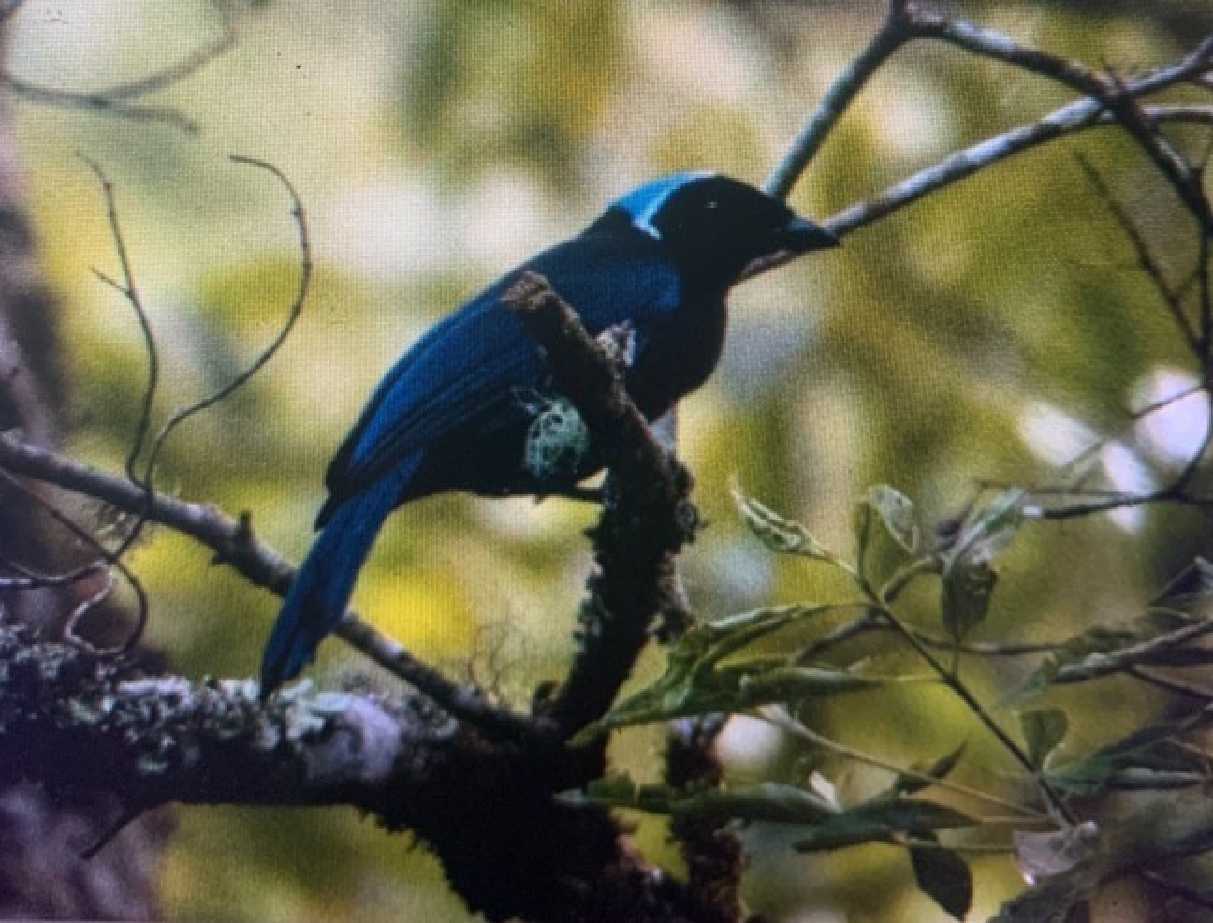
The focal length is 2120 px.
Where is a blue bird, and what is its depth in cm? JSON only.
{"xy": [508, 386], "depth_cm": 77.7}
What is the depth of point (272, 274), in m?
0.800
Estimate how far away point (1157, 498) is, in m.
0.769
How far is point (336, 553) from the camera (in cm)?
77.3
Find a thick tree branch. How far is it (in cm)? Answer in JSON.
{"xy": [624, 517], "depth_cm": 77.9}
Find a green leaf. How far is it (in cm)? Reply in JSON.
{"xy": [732, 676], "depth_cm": 71.9}
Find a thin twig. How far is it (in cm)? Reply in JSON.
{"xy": [141, 315], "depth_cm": 79.7}
